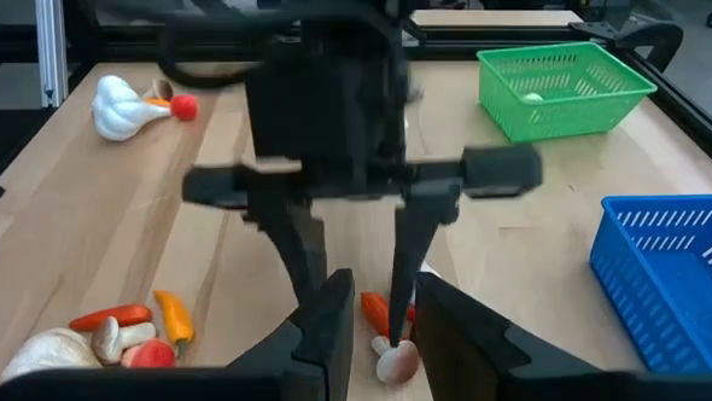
1. Is the gripper pointing at the orange carrot located at (374, 303) tightly enough, meaning within 5 centimeters? (Y/N)
N.
2. How far from the camera would you say the orange carrot located at (374, 303) is? (in cm)
27.4 centimeters.
